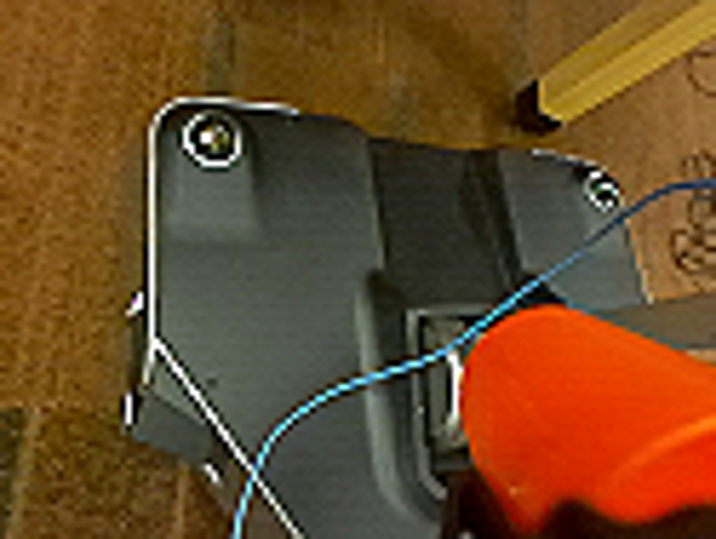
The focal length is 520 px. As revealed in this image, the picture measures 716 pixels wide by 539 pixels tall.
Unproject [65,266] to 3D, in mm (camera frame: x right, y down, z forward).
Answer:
(-378, -4, 710)

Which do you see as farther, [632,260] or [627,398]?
[632,260]

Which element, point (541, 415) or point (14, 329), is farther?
point (14, 329)

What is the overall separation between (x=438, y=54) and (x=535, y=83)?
214 millimetres

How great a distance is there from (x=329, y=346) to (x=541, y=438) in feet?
1.301

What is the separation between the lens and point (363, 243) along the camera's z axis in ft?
1.790

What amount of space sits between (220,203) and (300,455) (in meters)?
0.244

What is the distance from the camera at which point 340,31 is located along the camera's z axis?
95.2 centimetres

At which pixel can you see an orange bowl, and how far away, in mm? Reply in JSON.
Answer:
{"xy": [638, 421], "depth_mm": 105}

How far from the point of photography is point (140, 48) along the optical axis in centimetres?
79.3

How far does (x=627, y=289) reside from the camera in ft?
2.298

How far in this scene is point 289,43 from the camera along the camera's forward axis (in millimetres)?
901

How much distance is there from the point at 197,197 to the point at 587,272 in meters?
0.494

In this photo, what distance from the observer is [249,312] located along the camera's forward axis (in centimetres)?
49.8

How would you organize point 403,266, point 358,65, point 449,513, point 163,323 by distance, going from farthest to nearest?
1. point 358,65
2. point 403,266
3. point 163,323
4. point 449,513

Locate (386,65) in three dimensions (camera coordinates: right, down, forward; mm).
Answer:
(55, -384, 979)

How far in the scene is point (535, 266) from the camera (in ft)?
2.078

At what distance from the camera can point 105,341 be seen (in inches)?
27.91
